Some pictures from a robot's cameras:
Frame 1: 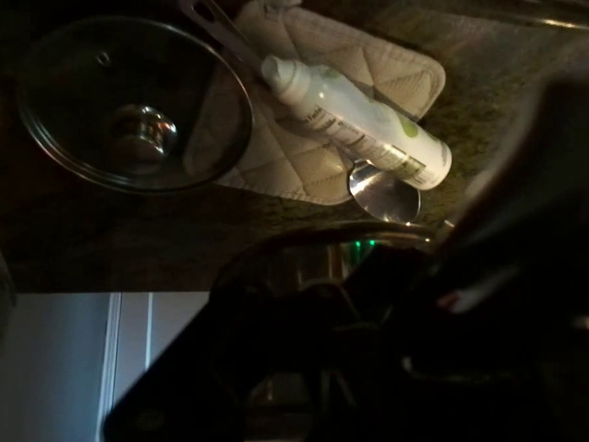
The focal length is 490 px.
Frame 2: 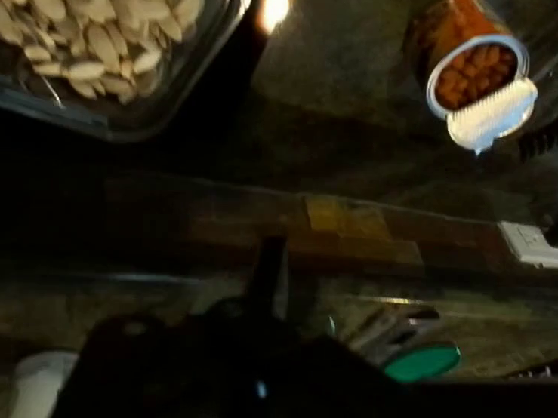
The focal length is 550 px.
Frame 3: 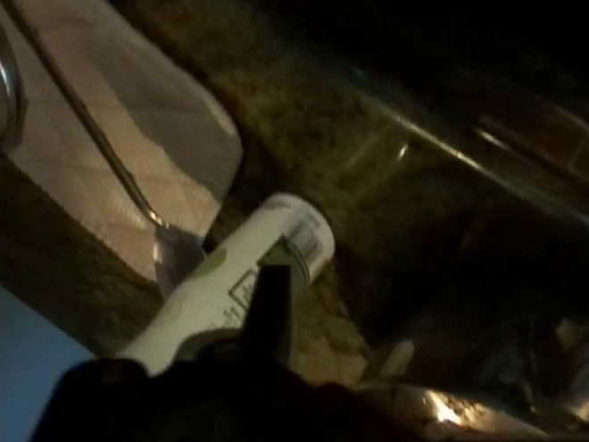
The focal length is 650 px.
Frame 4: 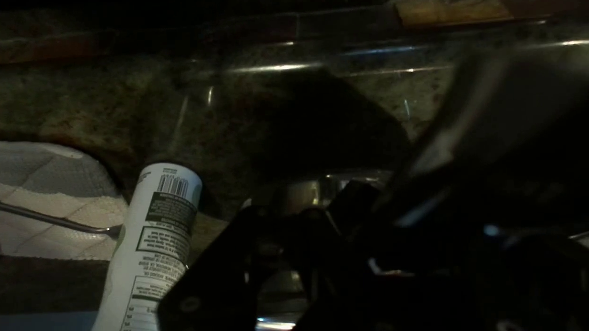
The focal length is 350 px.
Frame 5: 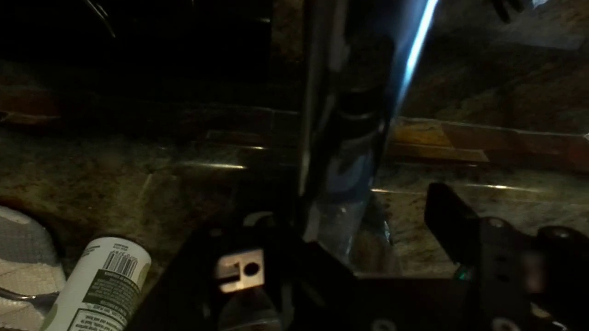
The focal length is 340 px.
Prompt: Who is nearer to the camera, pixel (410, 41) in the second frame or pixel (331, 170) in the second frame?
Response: pixel (410, 41) in the second frame

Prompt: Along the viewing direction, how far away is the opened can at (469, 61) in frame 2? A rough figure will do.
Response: 42 cm

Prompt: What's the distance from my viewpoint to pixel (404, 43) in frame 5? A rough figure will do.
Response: 8 cm

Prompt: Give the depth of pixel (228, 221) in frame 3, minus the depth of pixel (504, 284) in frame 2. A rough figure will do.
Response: -12 cm

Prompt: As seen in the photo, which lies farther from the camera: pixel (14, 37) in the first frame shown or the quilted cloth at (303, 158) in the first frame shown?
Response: the quilted cloth at (303, 158) in the first frame shown

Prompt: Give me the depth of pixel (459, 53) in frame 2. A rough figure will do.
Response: 40 cm

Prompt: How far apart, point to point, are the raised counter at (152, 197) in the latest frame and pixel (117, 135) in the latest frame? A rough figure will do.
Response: 5 cm

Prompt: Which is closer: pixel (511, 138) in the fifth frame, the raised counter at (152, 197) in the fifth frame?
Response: the raised counter at (152, 197) in the fifth frame

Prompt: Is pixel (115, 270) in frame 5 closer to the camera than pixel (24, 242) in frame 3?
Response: yes

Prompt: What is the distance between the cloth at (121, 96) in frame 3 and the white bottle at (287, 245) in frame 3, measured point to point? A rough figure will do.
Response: 14 cm

